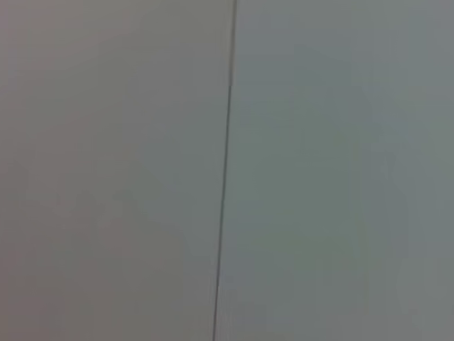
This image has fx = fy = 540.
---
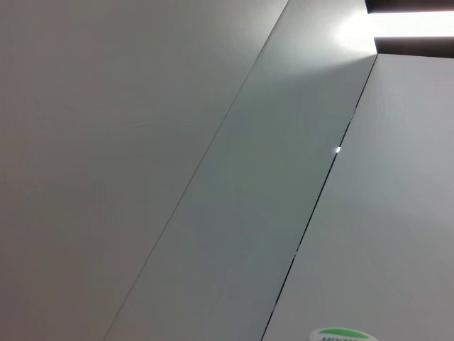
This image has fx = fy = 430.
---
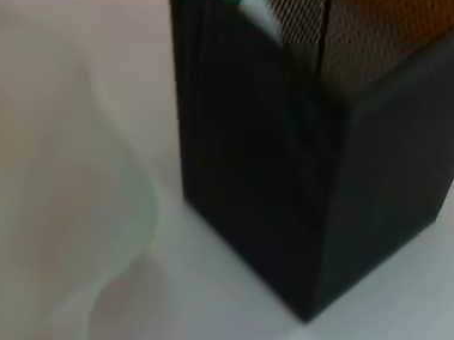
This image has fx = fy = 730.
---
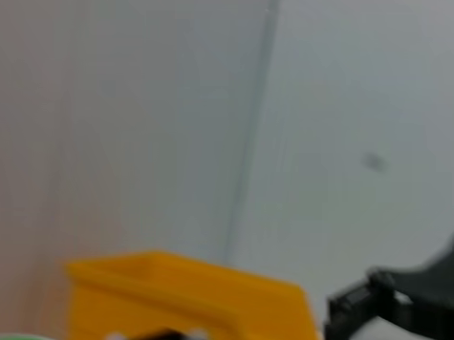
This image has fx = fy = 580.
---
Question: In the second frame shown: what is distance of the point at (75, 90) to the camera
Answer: From where the picture was taken, the point at (75, 90) is about 43.9 centimeters away.

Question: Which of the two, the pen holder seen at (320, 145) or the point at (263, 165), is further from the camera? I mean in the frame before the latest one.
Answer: Depth comparison of the pen holder seen at (320, 145) and the point at (263, 165): the farther is the point at (263, 165).

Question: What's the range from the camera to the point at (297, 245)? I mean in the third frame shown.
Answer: Seen from the camera, the point at (297, 245) lies at a depth of 22.2 centimeters.

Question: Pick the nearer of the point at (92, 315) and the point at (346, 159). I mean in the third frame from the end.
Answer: Of the point at (92, 315) and the point at (346, 159), nearest the camera position is the point at (92, 315).

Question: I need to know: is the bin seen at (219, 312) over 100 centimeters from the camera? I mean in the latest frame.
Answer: no

